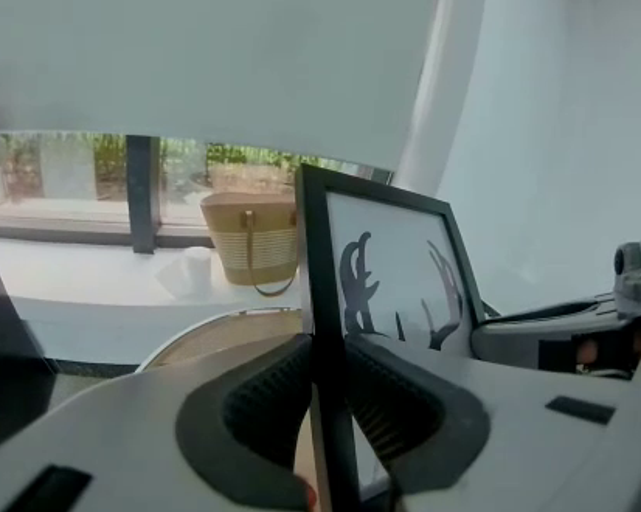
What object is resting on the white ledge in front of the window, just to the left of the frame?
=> It is a tan woven bag with a strap.
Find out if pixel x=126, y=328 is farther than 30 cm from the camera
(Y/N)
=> Y.
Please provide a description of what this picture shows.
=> A dark two-fingered gripper is positioned at a black-framed picture of dark antler-like shapes, with a woven bag on a white ledge by a window in the background.
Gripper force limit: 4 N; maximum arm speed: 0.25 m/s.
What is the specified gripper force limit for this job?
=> The gripper force limit is 4 N.
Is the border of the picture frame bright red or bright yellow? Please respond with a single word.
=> Black
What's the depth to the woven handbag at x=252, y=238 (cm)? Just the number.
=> 61.7
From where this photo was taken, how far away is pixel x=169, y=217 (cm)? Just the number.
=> 79.5
